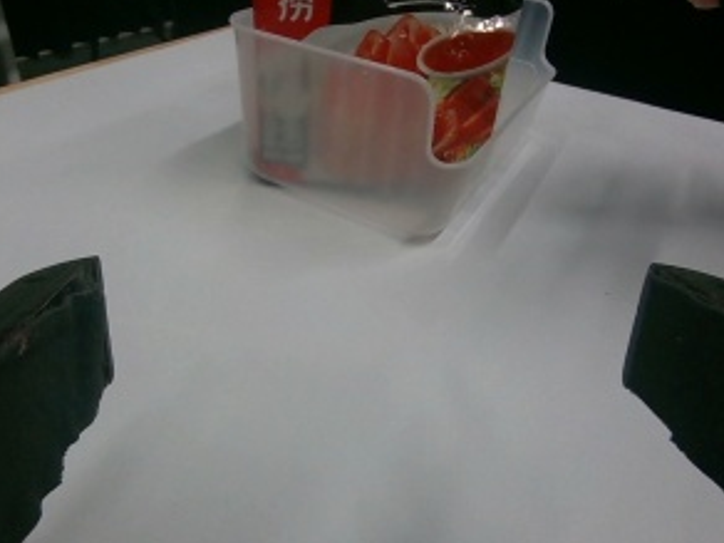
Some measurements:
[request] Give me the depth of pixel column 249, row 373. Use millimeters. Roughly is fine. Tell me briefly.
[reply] Its depth is about 213 millimeters.
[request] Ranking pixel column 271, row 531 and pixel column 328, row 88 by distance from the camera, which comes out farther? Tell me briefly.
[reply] Pixel column 328, row 88, it's more distant.
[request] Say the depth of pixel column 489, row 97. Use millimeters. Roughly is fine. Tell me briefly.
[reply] Maybe 299 millimeters.
